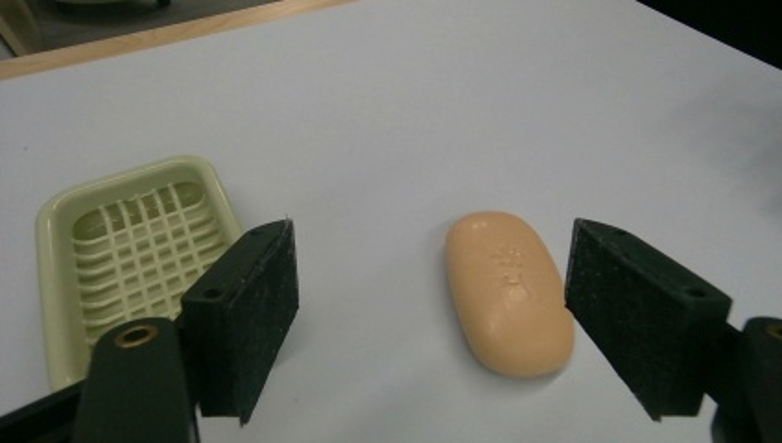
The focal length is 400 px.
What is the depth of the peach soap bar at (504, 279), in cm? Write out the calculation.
Actual size ≈ 8.9 cm
Opposite edges: (484, 211), (533, 378)
Apparent size = √((533 - 484)² + (378 - 211)²) = 174 px
Depth = focal length × actual size / apparent size = 400 × 8.9 / 174 = 20.5 cm
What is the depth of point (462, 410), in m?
0.181
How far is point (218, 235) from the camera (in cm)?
20.9
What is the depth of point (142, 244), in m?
0.207
